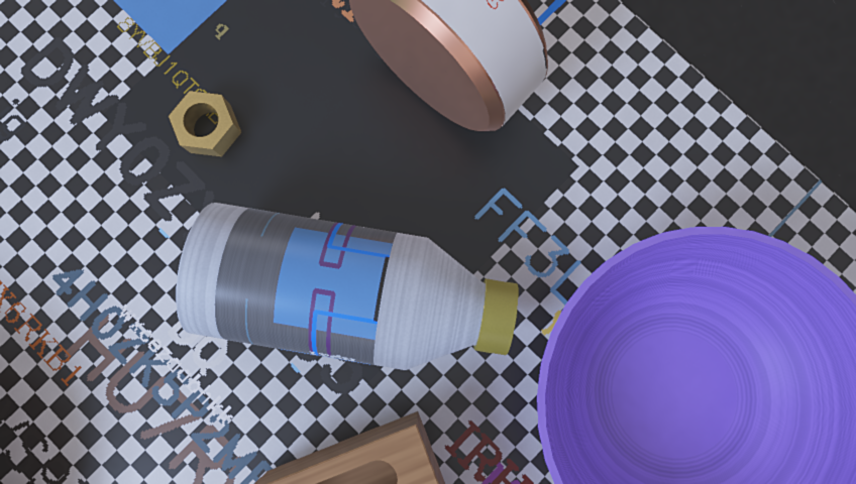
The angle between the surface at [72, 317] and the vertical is 90°.
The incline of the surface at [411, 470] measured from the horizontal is 0°.
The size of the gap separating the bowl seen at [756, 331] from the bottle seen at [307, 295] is 14 millimeters.
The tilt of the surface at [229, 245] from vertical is 71°.
